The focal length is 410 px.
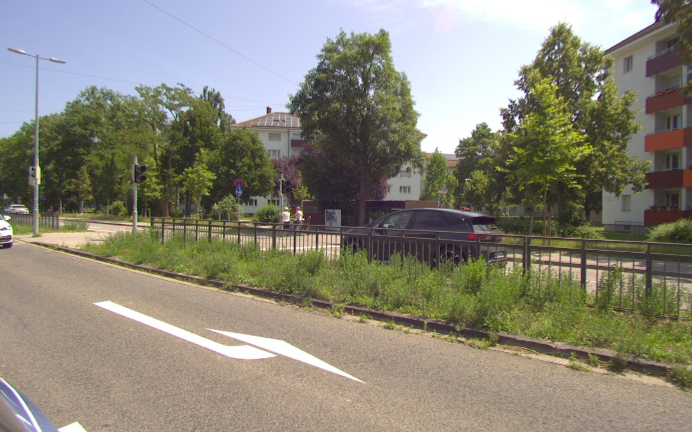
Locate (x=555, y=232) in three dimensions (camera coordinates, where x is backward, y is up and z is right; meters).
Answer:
(-5.57, -0.22, 2.85)

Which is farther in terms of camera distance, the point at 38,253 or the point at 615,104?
the point at 615,104

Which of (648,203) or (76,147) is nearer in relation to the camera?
(648,203)

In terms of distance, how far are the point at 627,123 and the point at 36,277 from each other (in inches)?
1020

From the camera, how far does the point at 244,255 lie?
917 centimetres

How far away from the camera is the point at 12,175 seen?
79.0m

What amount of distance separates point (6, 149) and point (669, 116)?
101 m

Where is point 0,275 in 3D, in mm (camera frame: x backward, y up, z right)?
(-8022, -1113, -6615)

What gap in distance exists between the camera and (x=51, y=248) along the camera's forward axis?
12505 millimetres

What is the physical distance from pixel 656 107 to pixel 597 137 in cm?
1325

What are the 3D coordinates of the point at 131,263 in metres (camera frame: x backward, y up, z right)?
(-9.43, -1.03, -4.84)

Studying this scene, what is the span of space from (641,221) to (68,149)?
225 ft

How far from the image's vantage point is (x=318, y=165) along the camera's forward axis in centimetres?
3069

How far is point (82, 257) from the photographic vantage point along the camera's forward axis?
34.0 ft

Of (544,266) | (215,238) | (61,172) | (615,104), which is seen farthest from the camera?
(61,172)

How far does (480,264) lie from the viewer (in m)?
7.12

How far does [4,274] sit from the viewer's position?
8.13 meters

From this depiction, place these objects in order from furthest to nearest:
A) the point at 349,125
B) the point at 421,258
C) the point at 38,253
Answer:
the point at 349,125
the point at 38,253
the point at 421,258

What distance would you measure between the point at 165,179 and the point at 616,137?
46.5 meters

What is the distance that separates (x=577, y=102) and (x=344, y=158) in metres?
14.9

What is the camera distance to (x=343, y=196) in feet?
94.2

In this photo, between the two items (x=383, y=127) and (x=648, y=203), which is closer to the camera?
(x=383, y=127)

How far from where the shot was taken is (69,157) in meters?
58.7
